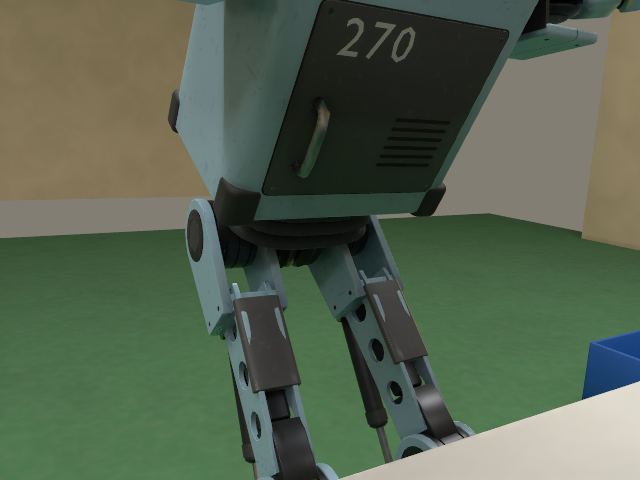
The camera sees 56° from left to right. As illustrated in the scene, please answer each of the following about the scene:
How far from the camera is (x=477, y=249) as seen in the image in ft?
15.09

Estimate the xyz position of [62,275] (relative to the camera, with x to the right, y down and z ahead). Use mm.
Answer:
(-1413, 195, 3282)

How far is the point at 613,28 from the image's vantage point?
497.4 cm

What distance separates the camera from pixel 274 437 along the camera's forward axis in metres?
0.71

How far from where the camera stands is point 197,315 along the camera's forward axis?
273.6cm

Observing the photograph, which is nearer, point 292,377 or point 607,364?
point 292,377

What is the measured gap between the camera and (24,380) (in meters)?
1.99

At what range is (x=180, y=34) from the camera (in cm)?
639.0

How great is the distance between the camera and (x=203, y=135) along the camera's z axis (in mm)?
746

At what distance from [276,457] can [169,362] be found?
159.1cm

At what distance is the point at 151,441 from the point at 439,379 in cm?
103.8

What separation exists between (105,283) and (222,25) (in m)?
2.74

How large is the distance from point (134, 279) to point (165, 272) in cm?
22.0

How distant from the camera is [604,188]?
512.6 centimetres

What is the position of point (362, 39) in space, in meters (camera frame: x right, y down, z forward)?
(0.044, -0.207, 0.618)

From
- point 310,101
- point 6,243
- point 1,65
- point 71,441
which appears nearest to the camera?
point 310,101

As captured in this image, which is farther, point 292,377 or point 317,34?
point 292,377

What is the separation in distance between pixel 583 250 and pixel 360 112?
459.1cm

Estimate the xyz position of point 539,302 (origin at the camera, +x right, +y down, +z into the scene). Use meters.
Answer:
(1.188, 0.338, 3.236)

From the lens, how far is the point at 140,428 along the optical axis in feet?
5.67

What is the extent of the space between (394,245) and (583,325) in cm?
188.2

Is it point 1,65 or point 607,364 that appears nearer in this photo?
point 607,364

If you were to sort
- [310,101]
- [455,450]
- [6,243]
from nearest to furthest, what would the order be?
[455,450], [310,101], [6,243]
